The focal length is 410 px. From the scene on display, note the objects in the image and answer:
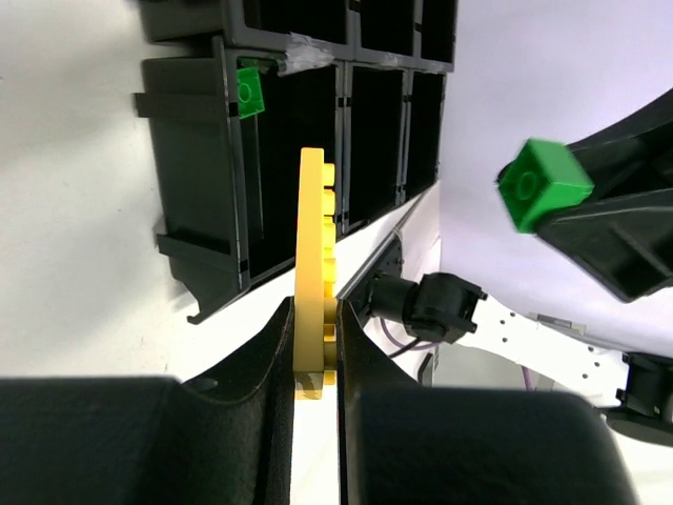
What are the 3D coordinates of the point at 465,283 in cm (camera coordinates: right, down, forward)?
(16.5, 3.6, 52.2)

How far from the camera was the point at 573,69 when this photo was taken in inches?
22.22

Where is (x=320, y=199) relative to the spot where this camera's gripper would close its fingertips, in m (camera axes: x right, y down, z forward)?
(0.000, -0.039, 0.007)

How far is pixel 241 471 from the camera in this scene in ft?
0.200

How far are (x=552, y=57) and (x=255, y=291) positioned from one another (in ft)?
1.713

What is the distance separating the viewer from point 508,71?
0.606 m

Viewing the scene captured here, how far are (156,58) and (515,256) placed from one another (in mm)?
712

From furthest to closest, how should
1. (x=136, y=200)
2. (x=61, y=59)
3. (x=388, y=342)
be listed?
(x=388, y=342) → (x=136, y=200) → (x=61, y=59)

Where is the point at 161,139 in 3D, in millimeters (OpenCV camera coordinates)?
(-109, -72, 256)

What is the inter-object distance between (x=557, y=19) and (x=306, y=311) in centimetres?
61.1

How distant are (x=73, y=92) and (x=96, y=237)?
0.267 ft

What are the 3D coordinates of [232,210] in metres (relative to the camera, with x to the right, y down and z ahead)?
(-0.057, -0.025, 0.231)

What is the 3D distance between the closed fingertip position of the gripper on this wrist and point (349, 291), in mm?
403

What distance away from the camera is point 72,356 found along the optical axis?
24.7 cm

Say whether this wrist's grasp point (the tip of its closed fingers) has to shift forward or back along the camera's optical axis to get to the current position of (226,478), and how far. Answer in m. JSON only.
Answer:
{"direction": "back", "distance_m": 0.092}

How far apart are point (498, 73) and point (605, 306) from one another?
0.459 metres

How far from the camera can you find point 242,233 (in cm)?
23.9

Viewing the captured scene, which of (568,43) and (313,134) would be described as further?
(568,43)

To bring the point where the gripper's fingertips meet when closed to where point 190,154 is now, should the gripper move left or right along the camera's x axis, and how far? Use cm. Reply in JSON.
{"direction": "left", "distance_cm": 7.9}

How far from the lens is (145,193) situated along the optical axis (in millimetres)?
267

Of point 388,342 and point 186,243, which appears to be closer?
point 186,243

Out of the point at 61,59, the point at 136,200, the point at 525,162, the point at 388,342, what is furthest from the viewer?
the point at 388,342

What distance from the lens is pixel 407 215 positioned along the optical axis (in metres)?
0.684

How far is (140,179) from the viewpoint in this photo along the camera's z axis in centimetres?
26.2

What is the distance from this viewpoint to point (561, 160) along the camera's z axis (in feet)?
0.592

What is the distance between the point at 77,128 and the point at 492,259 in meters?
0.745

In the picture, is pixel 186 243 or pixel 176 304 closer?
pixel 186 243
